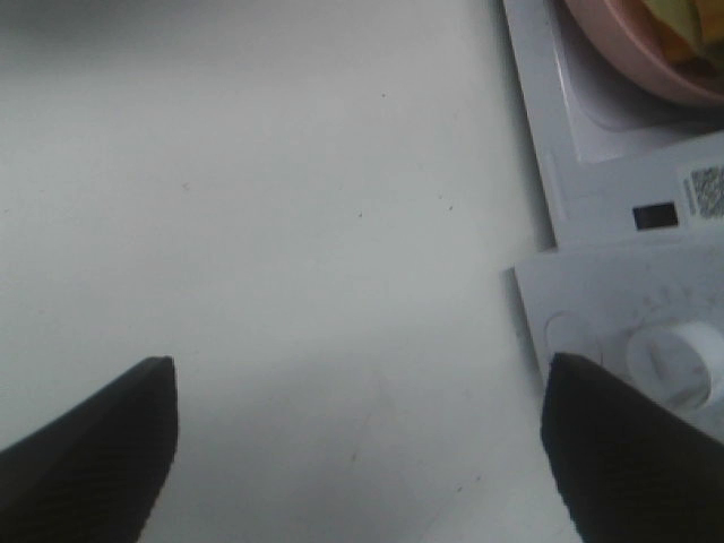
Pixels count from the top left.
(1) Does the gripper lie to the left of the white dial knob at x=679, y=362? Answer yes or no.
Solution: Yes
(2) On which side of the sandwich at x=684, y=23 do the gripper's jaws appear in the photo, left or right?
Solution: left
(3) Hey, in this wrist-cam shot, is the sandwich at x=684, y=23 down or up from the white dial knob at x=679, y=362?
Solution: up
